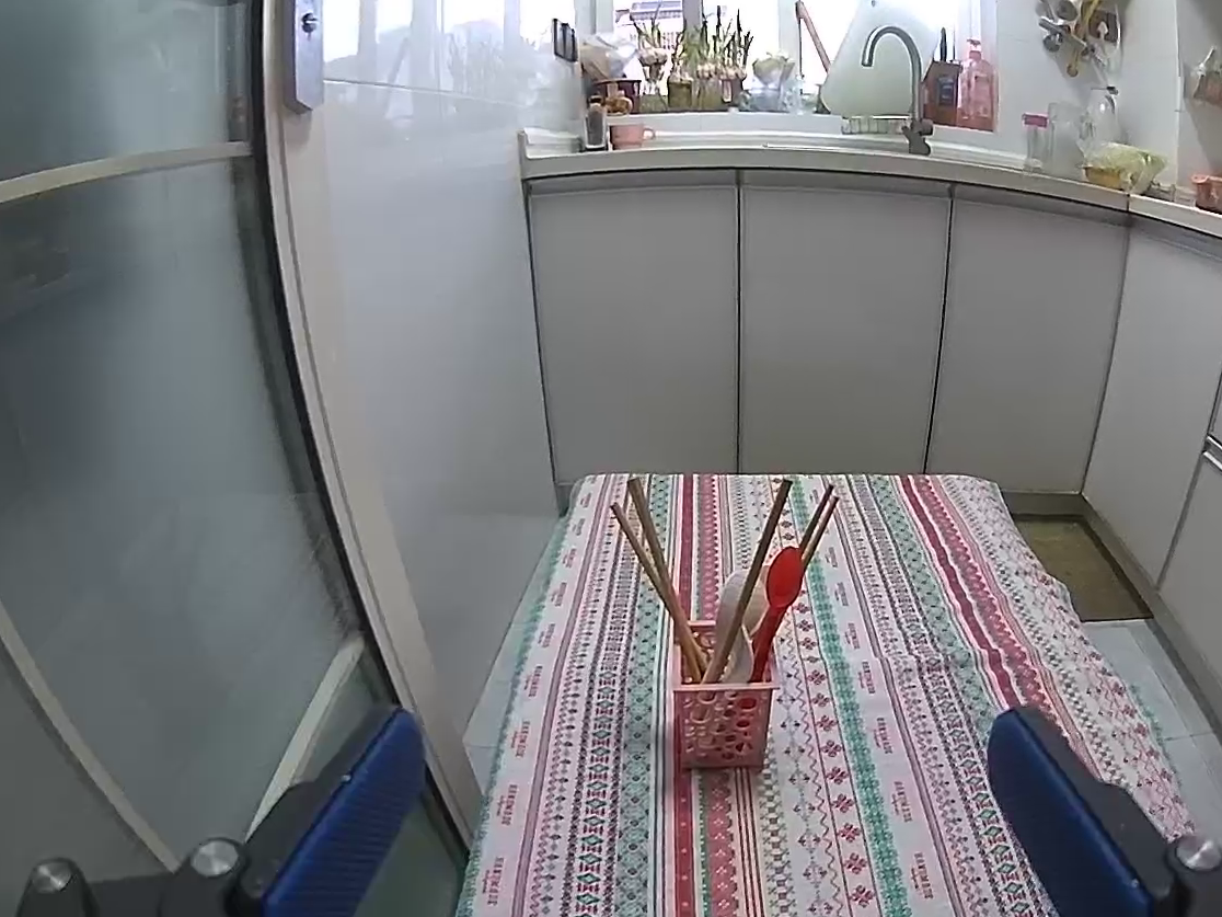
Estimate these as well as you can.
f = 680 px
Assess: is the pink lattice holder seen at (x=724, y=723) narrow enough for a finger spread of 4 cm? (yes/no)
no
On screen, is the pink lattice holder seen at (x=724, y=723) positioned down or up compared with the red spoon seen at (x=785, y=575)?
down
